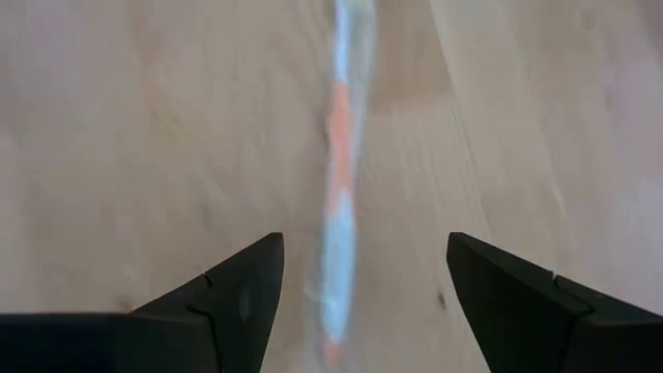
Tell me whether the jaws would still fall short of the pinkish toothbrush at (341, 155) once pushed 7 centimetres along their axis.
No

